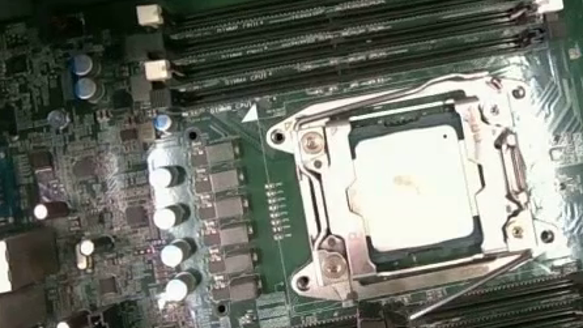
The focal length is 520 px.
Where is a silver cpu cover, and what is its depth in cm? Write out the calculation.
Location: (409, 171)
Opposite edges: (303, 205), (525, 167)
Apparent size = sqrt((525 - 303)^2 + (205 - 167)^2) = 225 px
Actual size ≈ 8.4 cm
Depth = focal length * actual size / apparent size = 520 * 8.4 / 225 = 19.4 cm
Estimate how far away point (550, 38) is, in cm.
18.5
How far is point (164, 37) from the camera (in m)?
0.18
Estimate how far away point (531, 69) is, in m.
0.20
